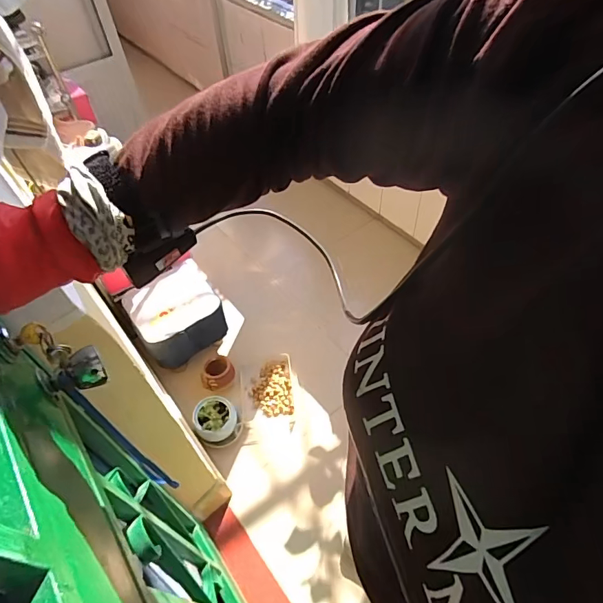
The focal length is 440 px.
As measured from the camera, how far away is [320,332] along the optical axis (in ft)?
5.166

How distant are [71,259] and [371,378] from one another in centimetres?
24.8

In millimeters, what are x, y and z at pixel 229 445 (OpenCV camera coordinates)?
(-215, 434, 1305)

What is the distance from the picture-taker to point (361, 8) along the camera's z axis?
240.6cm

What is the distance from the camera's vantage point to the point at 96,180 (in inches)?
12.52

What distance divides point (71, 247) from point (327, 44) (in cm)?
23.6

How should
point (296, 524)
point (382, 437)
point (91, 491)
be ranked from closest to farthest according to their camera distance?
point (382, 437)
point (91, 491)
point (296, 524)

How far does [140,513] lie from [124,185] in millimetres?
416

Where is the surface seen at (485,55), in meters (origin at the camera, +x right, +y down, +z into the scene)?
(0.078, -0.103, 0.184)

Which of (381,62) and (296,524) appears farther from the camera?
(296,524)

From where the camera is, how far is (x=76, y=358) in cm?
47.3

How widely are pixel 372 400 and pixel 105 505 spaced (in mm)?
321

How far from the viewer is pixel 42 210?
32.5 centimetres

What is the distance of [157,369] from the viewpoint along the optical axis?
140.2 centimetres

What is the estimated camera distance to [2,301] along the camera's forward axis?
330mm

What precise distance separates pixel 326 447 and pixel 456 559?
116.3 cm

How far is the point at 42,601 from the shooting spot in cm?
23.5

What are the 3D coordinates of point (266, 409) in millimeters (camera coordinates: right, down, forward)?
(-109, 345, 1376)

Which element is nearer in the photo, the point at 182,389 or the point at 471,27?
the point at 471,27

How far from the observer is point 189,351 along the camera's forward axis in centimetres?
140.9

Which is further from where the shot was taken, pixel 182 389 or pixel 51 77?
pixel 51 77

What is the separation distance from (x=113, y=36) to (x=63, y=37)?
25.8 cm

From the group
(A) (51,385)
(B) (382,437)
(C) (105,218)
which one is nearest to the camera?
(B) (382,437)
